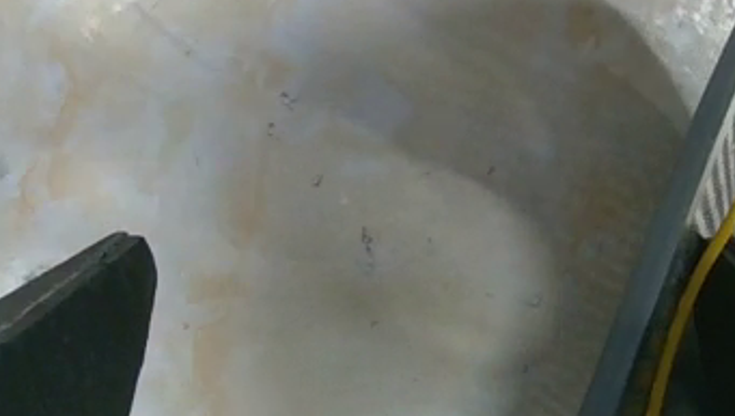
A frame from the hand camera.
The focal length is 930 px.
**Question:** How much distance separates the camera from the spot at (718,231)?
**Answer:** 14.2 cm

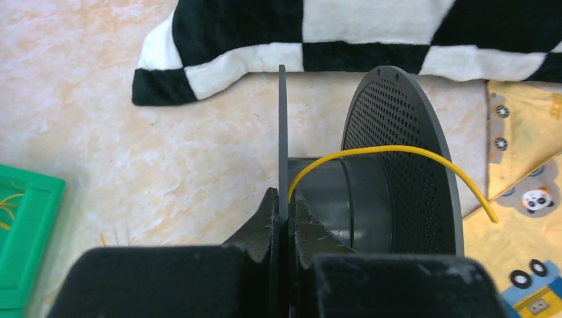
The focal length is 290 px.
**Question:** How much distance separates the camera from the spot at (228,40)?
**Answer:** 31.3 cm

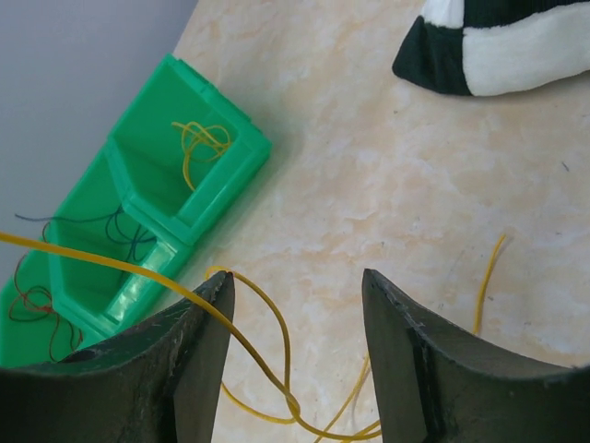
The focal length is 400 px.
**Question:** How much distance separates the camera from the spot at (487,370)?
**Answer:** 6.0 cm

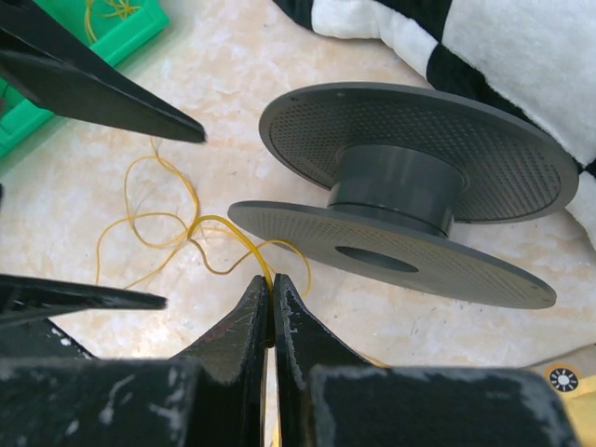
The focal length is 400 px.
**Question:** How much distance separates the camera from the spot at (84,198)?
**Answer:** 44.6 cm

